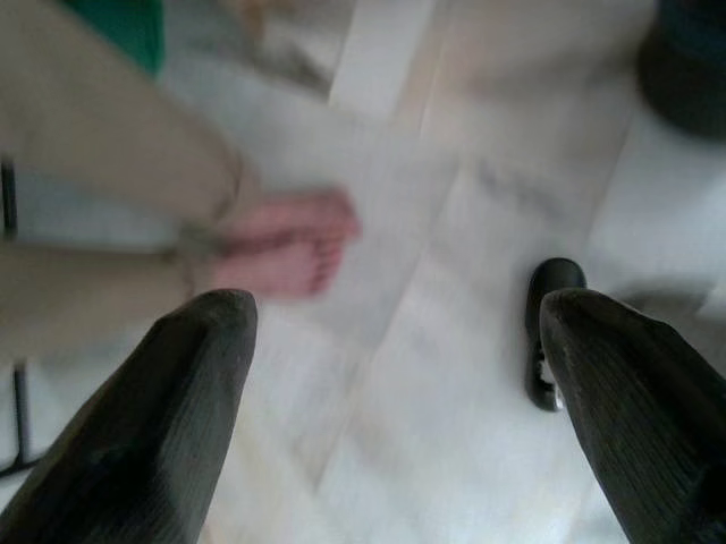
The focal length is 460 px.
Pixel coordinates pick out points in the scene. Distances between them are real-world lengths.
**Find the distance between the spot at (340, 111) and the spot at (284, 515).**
The straight-line distance between the spot at (340, 111) and the spot at (284, 515) is 62 centimetres.

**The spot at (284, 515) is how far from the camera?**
Measured from the camera, the spot at (284, 515) is 68 centimetres away.

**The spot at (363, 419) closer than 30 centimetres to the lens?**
No

